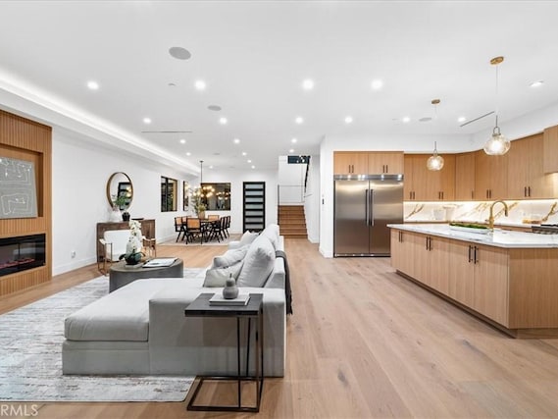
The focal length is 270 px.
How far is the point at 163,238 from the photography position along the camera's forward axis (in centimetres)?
987

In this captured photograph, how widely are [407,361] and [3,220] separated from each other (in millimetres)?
5589

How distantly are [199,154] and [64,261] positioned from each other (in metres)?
5.04

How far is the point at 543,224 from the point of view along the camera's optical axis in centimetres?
487

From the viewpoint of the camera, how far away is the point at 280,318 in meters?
2.06

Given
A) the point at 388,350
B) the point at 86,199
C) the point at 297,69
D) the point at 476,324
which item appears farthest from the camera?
the point at 86,199

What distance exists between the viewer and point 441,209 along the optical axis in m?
6.86

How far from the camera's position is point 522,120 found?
509cm

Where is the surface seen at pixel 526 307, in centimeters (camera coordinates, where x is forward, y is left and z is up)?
(256, -244, -97)

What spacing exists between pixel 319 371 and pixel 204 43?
3386 millimetres

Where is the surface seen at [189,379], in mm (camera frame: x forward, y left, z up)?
(2072, 666, -1278)

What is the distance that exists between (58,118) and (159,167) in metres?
4.70

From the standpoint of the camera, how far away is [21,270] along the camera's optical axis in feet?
14.5

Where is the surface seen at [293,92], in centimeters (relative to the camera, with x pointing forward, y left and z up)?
(418, -24, 180)

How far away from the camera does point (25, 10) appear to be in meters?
2.53

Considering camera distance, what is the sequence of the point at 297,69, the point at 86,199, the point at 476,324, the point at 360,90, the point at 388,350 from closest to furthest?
the point at 388,350
the point at 476,324
the point at 297,69
the point at 360,90
the point at 86,199

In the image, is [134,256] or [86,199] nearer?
[134,256]

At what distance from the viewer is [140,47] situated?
306 centimetres

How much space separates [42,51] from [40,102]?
167cm

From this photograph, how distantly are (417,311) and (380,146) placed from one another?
435 cm

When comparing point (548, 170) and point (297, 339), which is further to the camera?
point (548, 170)

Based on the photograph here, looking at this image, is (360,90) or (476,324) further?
(360,90)

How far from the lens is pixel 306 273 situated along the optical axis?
518 centimetres
